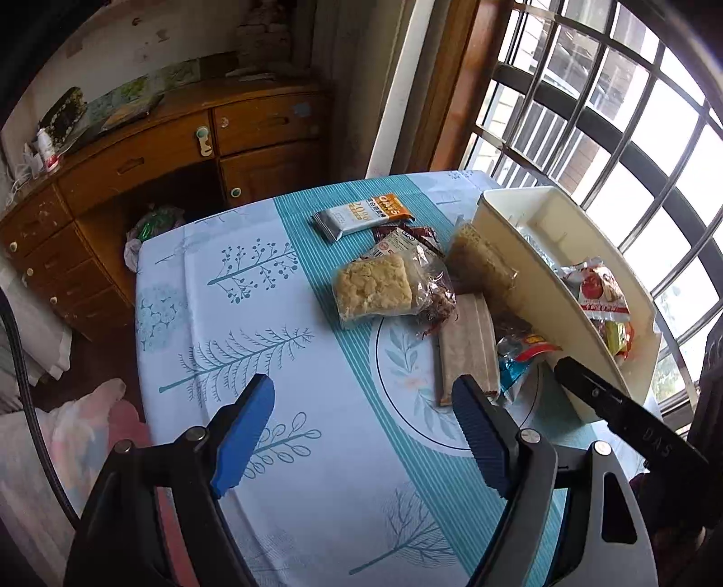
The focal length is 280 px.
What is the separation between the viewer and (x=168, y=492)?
6.20 inches

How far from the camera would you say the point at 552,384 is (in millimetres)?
264

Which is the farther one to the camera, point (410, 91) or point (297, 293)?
point (410, 91)

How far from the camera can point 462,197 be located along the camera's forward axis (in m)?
0.438

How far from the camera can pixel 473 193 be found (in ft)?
1.491

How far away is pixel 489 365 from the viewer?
240mm

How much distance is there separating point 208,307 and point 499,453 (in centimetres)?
28.2

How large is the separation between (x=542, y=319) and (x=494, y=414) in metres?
0.244

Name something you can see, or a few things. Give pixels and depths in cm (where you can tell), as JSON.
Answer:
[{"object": "orange-and-white oat bar", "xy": [364, 215], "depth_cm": 34.0}, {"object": "wooden dresser", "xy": [149, 154], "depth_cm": 48.7}, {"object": "tabletop", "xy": [217, 325], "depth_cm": 25.2}, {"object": "clear-wrapped crumbly cake", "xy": [373, 289]}]

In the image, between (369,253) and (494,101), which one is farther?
(494,101)

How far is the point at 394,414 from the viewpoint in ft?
0.757

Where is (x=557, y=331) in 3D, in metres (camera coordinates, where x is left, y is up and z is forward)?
(-0.215, -0.028, 0.248)

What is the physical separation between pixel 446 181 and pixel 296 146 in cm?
50.0

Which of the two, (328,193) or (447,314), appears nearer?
(447,314)

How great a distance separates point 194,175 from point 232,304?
38.07 inches

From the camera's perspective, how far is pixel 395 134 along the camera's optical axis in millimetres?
618

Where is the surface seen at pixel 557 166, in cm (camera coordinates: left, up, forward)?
(-42.7, 30.2, 43.2)

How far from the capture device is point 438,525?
0.177 metres
